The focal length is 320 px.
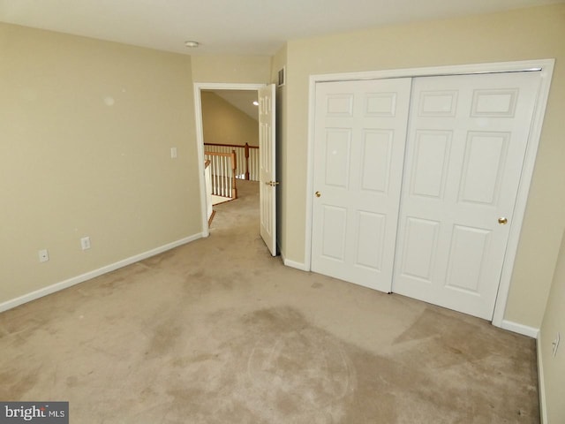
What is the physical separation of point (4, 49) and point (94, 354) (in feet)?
7.97

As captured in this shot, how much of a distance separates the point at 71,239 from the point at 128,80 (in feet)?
5.64

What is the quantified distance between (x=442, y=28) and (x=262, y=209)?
284 cm

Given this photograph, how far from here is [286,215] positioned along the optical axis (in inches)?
143

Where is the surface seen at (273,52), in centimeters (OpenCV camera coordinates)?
(-10, -180, 368)

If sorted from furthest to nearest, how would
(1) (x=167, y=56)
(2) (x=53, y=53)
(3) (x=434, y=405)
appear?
(1) (x=167, y=56)
(2) (x=53, y=53)
(3) (x=434, y=405)

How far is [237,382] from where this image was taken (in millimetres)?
2057

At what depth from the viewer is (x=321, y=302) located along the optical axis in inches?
118

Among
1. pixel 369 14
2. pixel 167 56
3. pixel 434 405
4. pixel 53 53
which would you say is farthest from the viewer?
pixel 167 56

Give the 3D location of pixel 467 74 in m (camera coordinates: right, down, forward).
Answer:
(1.39, -1.03, 2.44)

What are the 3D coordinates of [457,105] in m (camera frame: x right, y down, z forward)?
(1.36, -0.83, 2.53)

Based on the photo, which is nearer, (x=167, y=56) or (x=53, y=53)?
(x=53, y=53)

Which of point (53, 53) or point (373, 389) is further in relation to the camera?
point (53, 53)

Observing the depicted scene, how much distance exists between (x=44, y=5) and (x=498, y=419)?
3.76m

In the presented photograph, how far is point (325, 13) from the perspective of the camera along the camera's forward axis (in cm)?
229

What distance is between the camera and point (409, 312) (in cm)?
284

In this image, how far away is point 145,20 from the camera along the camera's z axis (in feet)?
8.17

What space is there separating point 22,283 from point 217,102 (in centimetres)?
750

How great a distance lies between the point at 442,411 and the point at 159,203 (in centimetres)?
345

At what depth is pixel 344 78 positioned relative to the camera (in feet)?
9.55

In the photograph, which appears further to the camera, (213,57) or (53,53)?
(213,57)

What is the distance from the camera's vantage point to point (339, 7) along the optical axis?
7.09 ft

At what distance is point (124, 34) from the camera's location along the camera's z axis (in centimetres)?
290
